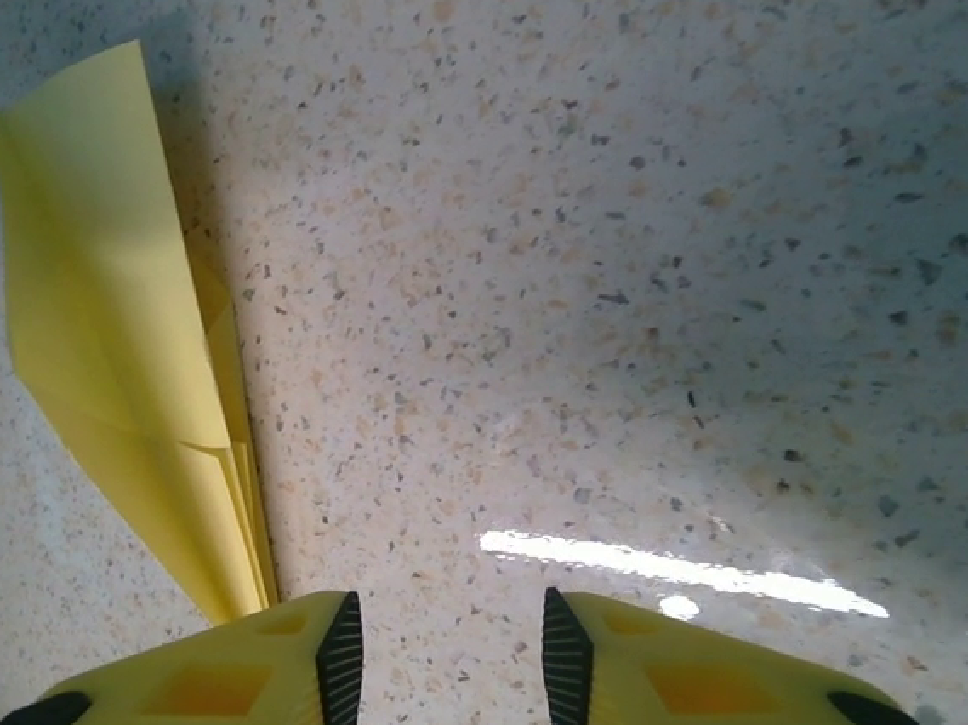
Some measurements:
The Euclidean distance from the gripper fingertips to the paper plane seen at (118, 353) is 0.135 m.
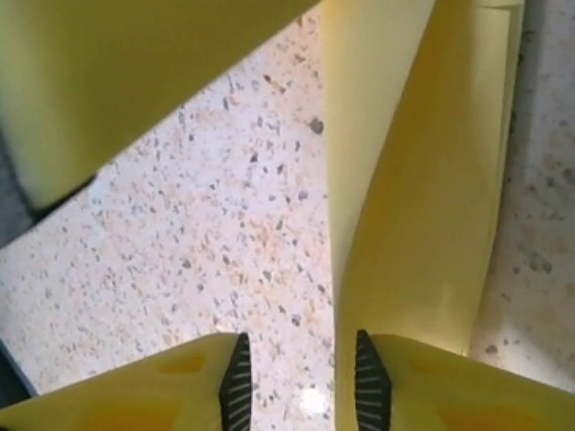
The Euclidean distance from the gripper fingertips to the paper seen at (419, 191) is 0.033 m.
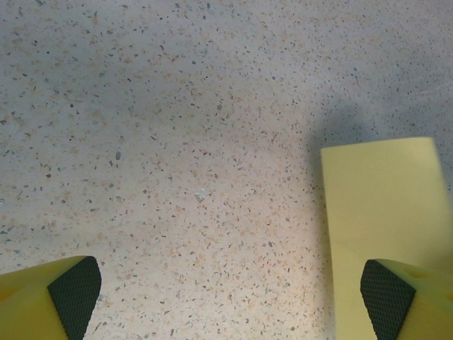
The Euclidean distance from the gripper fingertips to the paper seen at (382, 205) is 0.178 m.
